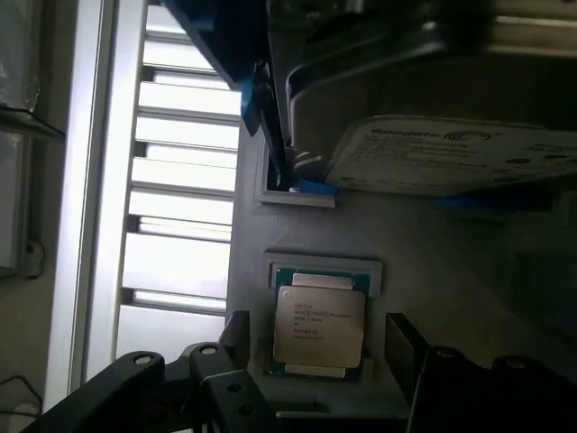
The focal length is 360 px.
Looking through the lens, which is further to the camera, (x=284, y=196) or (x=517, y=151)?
(x=284, y=196)

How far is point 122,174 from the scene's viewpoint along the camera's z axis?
0.190m

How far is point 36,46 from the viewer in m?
0.932

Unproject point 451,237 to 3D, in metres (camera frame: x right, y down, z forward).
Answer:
(0.083, 0.009, 0.179)

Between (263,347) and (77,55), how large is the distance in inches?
7.17

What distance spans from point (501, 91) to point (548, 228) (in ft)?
0.548

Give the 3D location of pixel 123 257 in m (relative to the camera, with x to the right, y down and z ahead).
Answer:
(-0.090, 0.020, 0.193)

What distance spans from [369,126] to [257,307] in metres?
0.134

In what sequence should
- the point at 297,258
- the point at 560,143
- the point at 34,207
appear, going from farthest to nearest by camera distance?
1. the point at 34,207
2. the point at 297,258
3. the point at 560,143

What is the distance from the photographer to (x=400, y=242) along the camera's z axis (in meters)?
0.179

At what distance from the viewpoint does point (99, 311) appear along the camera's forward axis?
0.632 ft

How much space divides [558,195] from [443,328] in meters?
0.082

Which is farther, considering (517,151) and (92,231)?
(92,231)

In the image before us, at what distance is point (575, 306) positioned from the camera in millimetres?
137

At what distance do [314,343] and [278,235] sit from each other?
0.180ft

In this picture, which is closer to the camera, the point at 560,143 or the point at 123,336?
the point at 560,143

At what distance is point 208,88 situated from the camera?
188 mm

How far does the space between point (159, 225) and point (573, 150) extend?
177 millimetres

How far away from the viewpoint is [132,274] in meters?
0.192

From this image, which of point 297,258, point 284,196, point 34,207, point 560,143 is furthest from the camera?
point 34,207

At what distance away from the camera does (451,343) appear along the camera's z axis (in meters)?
0.180

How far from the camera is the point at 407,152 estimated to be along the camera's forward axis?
0.086 metres

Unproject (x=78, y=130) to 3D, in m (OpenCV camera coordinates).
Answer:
(-0.112, -0.048, 0.188)
